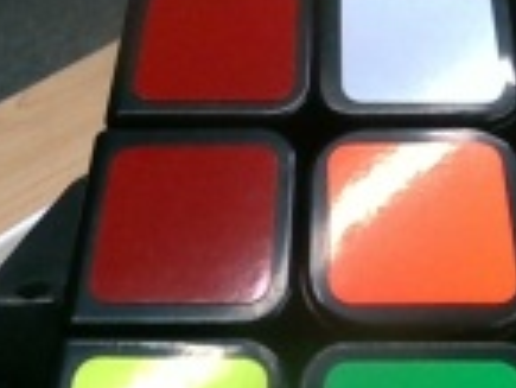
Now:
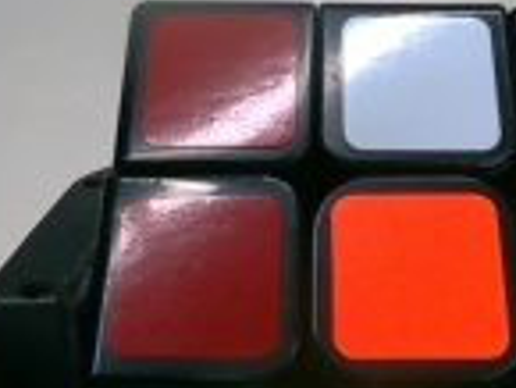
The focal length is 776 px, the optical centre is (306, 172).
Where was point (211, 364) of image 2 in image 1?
moved
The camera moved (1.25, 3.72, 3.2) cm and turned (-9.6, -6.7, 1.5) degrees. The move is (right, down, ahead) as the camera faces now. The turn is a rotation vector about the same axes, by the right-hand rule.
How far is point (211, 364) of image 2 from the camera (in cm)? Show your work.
Same point in image 1: it moved, so can't triangulate
Estimated depth ≈ 6.8 cm
